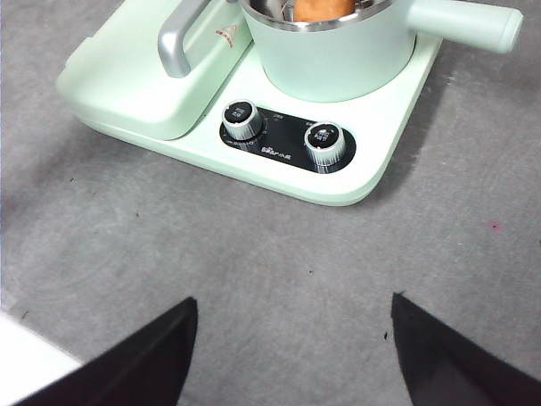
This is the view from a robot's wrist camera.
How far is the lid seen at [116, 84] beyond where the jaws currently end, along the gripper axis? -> 12.2 inches
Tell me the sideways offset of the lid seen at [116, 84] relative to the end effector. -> Left 6.8 inches
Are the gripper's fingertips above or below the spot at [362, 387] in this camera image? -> Above
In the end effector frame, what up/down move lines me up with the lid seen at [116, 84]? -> Up 1.8 inches
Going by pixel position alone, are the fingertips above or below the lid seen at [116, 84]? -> Below
